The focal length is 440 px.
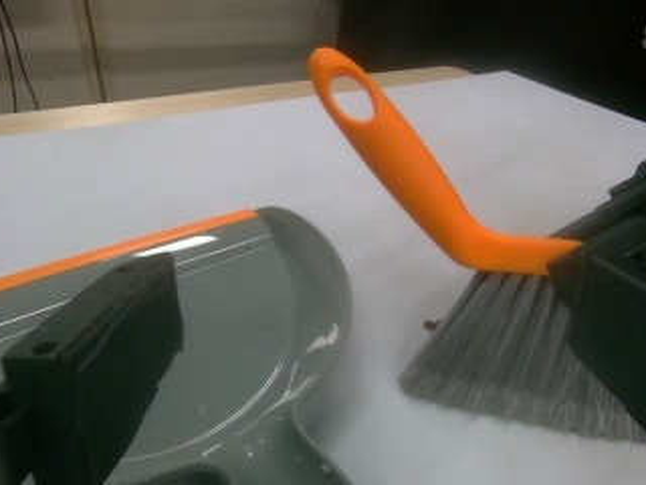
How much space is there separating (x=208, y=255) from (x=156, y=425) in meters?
0.098

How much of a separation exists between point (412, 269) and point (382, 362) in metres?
0.074

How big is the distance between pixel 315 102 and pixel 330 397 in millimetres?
346

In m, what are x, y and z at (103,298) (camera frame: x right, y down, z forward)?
(-0.035, 0.009, 0.071)

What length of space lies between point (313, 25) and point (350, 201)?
154.1cm

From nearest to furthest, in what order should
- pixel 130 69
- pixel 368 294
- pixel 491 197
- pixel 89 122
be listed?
pixel 368 294, pixel 491 197, pixel 89 122, pixel 130 69

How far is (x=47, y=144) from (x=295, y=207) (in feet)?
0.629

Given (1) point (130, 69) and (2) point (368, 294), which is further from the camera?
(1) point (130, 69)

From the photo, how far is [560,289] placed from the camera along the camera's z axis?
17.6 cm

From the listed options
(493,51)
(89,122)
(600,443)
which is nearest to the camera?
(600,443)

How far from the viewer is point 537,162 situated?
0.406 meters

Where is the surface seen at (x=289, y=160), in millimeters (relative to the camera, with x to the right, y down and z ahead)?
(-26, -65, 348)

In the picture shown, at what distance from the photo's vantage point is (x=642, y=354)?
0.068 metres

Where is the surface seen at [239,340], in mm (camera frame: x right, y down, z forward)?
(-38, 45, 201)

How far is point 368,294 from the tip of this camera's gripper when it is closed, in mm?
125

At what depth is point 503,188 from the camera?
355 mm

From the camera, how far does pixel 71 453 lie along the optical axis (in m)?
0.061

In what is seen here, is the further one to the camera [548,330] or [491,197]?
[491,197]

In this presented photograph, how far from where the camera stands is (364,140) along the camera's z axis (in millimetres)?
176

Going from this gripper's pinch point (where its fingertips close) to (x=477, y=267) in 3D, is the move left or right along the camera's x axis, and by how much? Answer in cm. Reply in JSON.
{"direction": "right", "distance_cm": 5.3}

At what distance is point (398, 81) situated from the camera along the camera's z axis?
0.611 m

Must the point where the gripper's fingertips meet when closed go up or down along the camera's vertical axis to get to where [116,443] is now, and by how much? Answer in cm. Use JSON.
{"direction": "down", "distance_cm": 2.4}

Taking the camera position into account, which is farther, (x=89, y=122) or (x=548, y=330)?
(x=89, y=122)

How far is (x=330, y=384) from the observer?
0.619 ft

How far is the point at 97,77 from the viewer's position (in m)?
1.317

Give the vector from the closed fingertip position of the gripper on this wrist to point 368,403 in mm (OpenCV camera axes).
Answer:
(7, 60, 70)

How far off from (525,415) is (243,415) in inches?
4.69
